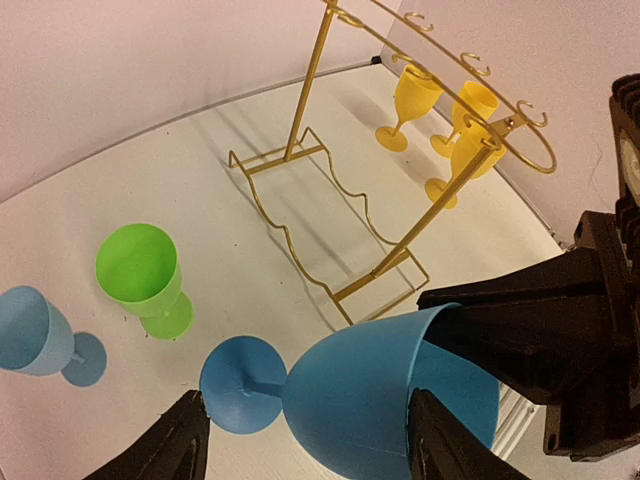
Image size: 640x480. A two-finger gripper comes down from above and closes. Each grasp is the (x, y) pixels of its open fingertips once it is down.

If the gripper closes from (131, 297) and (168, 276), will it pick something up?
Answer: No

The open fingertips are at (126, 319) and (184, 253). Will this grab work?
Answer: Yes

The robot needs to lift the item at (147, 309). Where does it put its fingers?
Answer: [[116, 307], [183, 265]]

